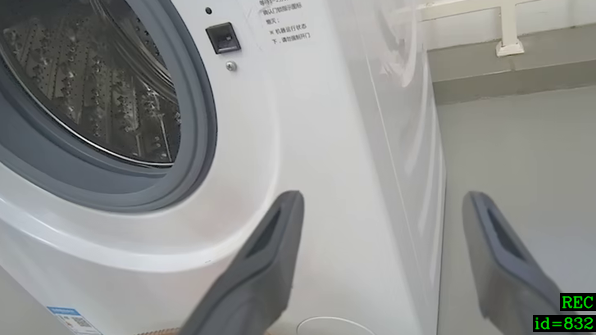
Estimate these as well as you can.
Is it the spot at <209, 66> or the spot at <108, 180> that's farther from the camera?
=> spot at <108, 180>
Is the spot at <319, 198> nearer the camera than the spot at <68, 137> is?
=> Yes
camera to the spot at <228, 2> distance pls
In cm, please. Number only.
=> 28.8
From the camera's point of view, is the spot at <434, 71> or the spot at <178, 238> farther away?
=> spot at <434, 71>
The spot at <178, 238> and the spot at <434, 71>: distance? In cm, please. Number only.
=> 74.2
